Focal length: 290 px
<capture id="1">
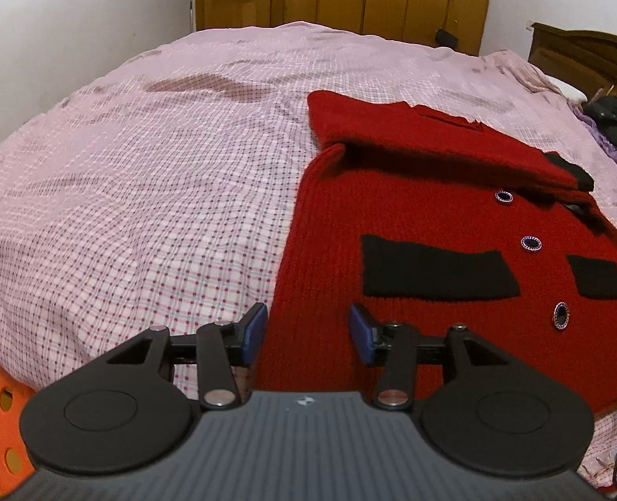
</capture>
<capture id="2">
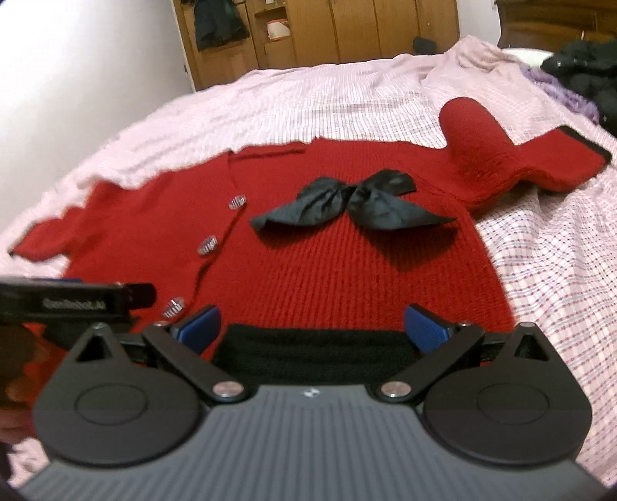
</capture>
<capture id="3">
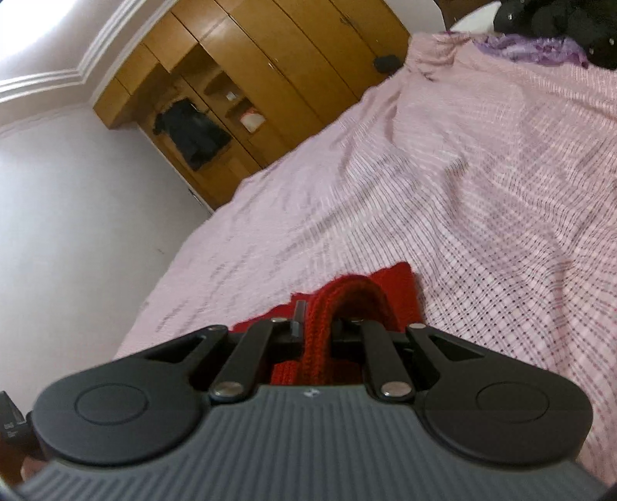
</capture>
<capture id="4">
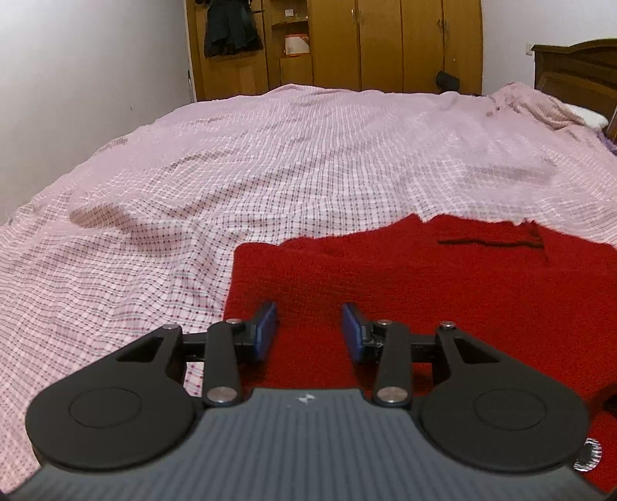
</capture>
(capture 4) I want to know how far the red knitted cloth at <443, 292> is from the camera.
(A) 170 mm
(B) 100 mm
A

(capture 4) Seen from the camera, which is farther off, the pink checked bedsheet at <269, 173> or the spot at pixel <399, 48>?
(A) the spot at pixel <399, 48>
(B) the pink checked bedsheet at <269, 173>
A

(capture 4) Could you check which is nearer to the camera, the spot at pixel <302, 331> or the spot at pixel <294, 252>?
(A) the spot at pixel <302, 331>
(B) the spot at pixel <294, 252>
A

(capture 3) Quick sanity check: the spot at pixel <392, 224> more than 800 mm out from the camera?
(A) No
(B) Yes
A

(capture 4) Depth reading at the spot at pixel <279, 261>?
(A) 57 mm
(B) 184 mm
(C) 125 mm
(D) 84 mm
B

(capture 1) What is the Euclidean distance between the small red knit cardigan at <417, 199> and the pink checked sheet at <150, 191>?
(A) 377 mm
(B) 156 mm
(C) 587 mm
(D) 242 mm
D

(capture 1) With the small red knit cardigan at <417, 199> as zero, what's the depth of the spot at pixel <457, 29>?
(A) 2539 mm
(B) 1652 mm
B

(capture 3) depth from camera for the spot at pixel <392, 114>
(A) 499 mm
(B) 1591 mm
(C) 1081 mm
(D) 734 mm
D

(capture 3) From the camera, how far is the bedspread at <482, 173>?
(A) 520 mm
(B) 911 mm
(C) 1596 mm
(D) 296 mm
D

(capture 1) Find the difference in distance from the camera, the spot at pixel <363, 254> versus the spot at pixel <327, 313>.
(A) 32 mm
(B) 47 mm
A

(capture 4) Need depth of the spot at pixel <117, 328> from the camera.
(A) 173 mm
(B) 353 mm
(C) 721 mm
A

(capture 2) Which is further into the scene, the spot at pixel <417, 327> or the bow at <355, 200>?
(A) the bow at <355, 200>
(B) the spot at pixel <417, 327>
A

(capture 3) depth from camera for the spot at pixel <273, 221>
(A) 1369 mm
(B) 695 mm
B

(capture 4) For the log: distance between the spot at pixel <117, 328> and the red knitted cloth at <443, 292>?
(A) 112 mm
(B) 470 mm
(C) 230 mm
C

